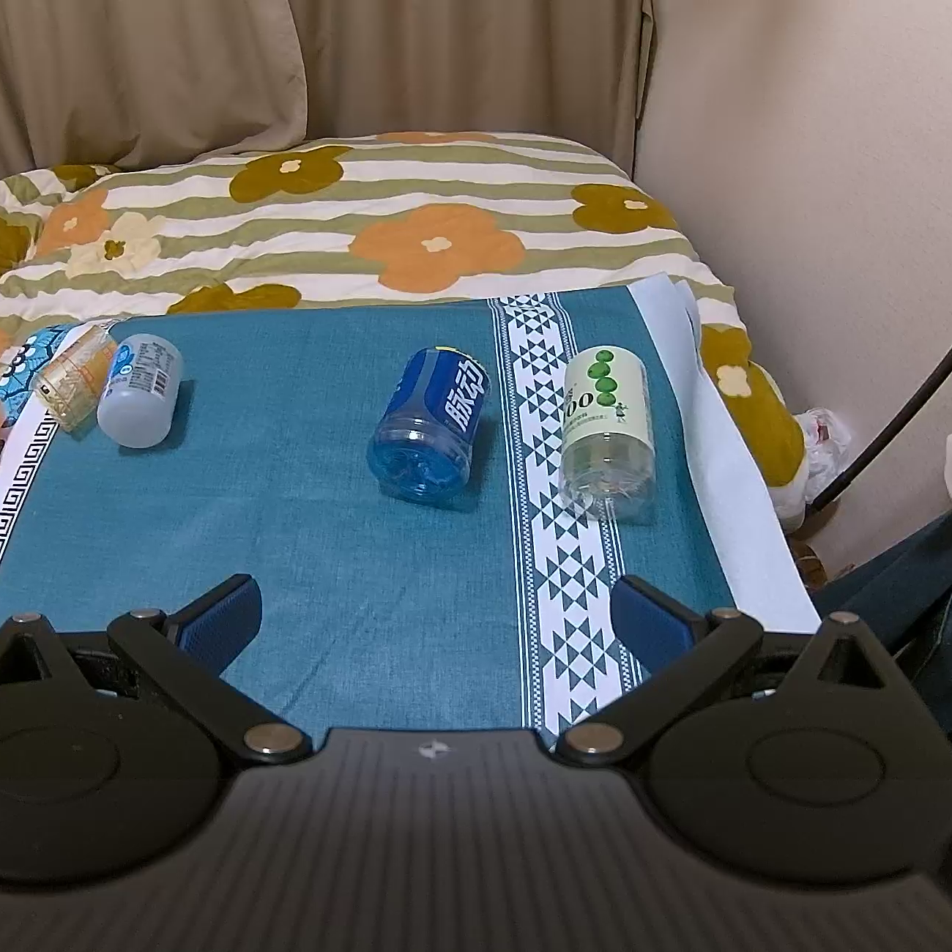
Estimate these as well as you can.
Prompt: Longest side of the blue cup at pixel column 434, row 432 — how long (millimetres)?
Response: My estimate is 104 mm.

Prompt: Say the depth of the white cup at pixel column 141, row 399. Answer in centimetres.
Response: The white cup at pixel column 141, row 399 sits about 36.0 cm away.

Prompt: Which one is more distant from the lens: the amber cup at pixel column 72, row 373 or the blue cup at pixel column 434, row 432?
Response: The amber cup is the farther one.

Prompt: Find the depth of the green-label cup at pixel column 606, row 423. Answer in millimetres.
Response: 322 mm from the camera.

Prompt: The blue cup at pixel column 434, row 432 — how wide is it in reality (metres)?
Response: I'd estimate 0.059 m.

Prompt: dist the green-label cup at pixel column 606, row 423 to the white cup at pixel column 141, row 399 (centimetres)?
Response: Approximately 32.2 cm.

